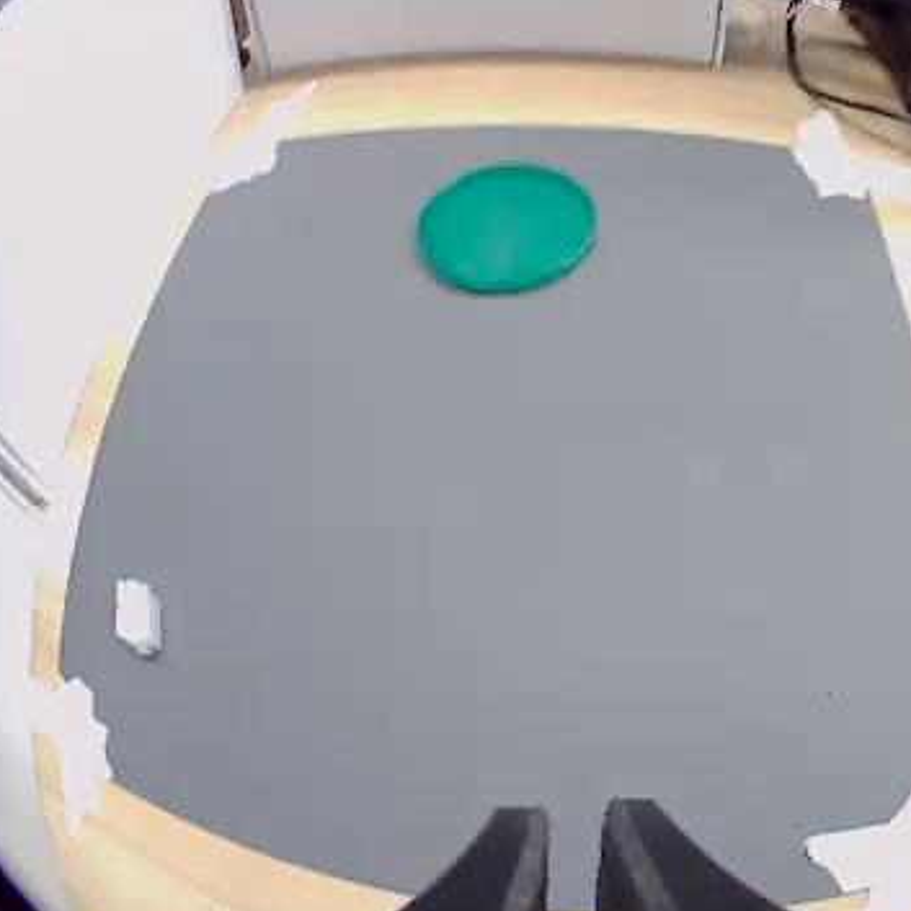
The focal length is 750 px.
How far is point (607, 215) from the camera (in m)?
0.349
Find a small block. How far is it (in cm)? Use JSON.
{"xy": [140, 615], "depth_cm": 22.7}
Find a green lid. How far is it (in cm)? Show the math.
Location: (504, 228)
Edges: (416, 229), (597, 229)
Size in pixels = 597 - 416 = 181 px
Physical size ≈ 8.7 cm
Distance = focal length × physical size / size in pixels = 750 × 8.7 / 181 = 36.0 cm
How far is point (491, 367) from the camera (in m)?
0.304
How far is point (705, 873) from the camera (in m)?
0.053
